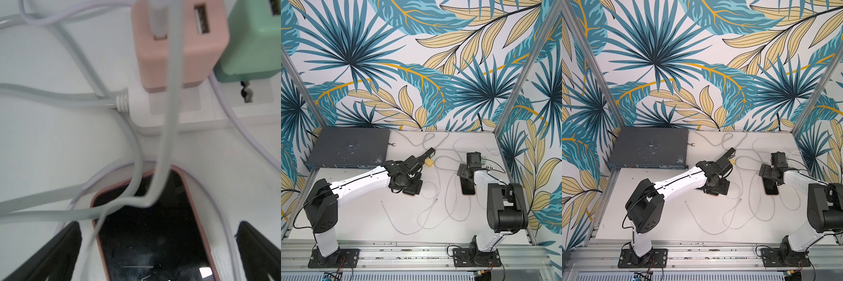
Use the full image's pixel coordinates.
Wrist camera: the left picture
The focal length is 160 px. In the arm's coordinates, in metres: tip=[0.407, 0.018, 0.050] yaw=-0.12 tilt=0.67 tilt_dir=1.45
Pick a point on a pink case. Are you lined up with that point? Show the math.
Pink case: pixel (155, 242)
Where the gripper would land if lowered vertically: (159, 219)
Error right in the image ≈ -0.002 m
Error up in the image ≈ -0.015 m
Image right, in the arm's axes = (cos(yaw), sin(yaw)) = (cos(-0.12), sin(-0.12)) = (0.993, -0.120)
Image up, in the arm's axes = (-sin(yaw), cos(yaw)) = (0.120, 0.993)
Move = error right * image right + error up * image up = -0.002 * (0.993, -0.120) + (-0.015) * (0.120, 0.993) = (-0.004, -0.015) m
Target = tip + move = (0.407, 0.018) + (-0.004, -0.015) = (0.403, 0.003) m
Distance to move = sqrt((-0.004)^2 + (-0.015)^2) = 0.016 m
Lined up (within 0.02 m)? 0.016 < 0.02, so yes
